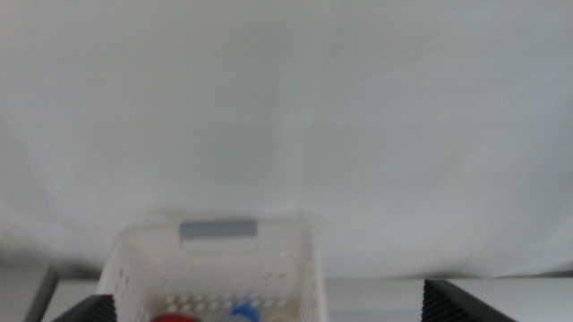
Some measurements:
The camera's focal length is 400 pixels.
Quick check: how far is the surface at x=128, y=13 from the surface at x=495, y=235 in mm? Number only.
367
How far does the camera sit from the surface at x=128, y=13 in mm? Number only.
225
Check if the surface at x=447, y=236 is closer to camera than the surface at x=305, y=150. Answer yes or no.
no
Could you work out the distance between the surface at x=447, y=236 and the surface at x=185, y=23 in mm? Number only.
305
what is distance of the surface at x=509, y=264 to the camera
I need it in mm. Number only.
442
How far apart are the surface at x=447, y=195 and the surface at x=509, y=264 in real space, point to point in mm? Number only.
170
